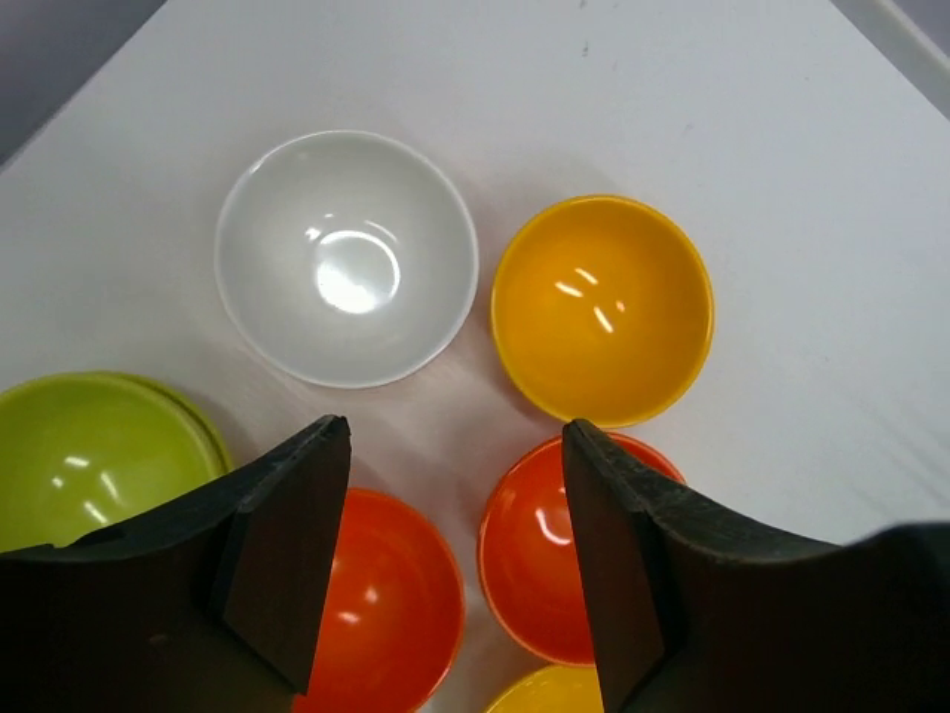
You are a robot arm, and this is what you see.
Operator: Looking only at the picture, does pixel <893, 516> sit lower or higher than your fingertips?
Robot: lower
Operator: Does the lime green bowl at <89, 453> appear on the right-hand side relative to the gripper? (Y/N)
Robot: N
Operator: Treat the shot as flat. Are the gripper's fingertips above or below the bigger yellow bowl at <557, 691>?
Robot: above
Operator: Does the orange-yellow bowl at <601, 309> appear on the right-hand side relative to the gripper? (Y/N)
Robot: Y
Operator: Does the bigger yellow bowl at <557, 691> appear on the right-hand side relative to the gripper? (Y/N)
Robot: Y
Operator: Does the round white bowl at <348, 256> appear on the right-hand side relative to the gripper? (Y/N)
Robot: N
